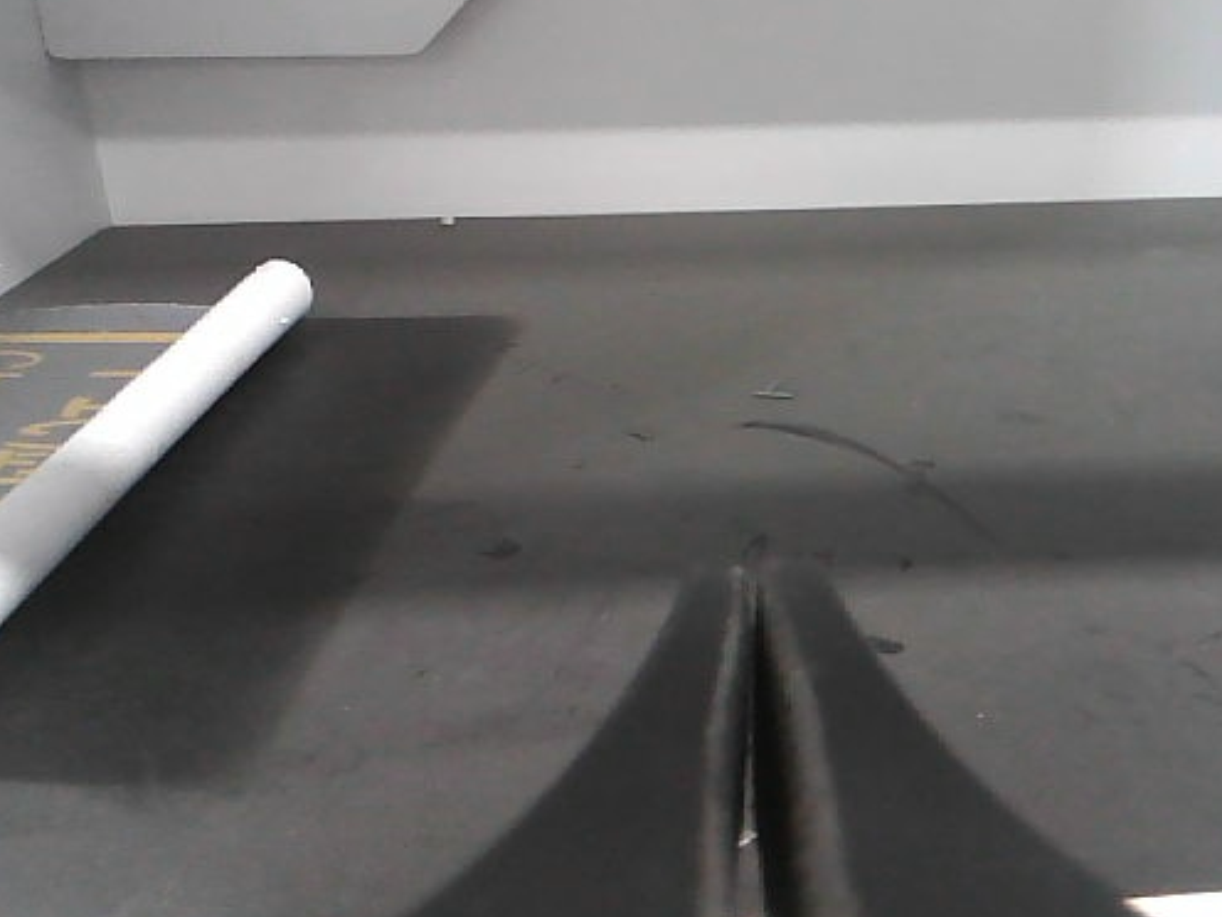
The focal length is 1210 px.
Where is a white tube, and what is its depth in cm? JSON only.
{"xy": [43, 518], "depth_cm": 40.3}
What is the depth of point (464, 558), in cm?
48.7
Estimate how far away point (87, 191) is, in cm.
87.7
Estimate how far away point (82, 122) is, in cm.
86.9
